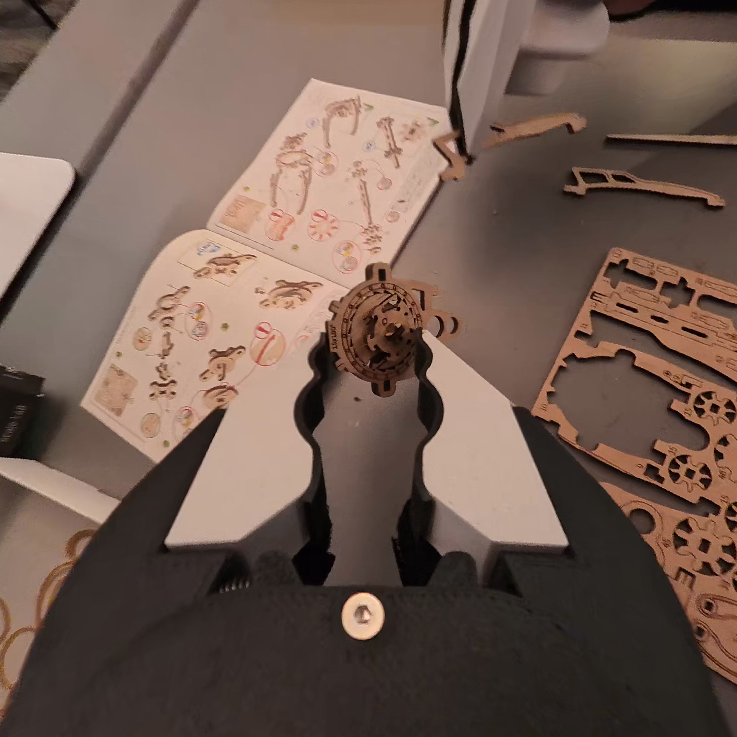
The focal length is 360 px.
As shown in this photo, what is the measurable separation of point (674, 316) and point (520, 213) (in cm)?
10.0

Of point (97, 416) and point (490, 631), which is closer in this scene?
point (490, 631)

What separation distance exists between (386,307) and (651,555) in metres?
0.107

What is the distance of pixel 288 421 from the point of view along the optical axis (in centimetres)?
9.0

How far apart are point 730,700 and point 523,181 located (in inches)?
10.31

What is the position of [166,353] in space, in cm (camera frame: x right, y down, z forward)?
(-12.6, -0.9, 22.5)

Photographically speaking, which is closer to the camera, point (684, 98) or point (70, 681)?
point (70, 681)

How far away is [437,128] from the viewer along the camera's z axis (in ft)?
0.817

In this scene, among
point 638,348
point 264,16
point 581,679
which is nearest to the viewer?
point 581,679

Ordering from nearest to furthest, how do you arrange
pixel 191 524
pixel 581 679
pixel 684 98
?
pixel 581 679
pixel 191 524
pixel 684 98

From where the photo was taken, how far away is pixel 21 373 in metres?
0.224

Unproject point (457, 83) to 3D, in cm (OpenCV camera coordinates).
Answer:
(4.1, -13.1, 16.3)

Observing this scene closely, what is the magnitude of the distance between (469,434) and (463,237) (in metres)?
0.170

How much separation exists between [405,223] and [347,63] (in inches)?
6.73

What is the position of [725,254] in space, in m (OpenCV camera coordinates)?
(0.187, -0.059, 0.184)

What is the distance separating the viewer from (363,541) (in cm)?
17.9

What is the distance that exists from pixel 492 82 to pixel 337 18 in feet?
0.853

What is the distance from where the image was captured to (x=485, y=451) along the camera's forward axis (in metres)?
0.080

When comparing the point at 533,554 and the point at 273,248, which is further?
the point at 273,248

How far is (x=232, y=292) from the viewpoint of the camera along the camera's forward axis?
0.725 ft

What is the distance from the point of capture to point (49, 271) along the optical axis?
0.937 ft

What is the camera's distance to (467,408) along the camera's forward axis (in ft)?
0.304

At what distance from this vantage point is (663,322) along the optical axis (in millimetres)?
179
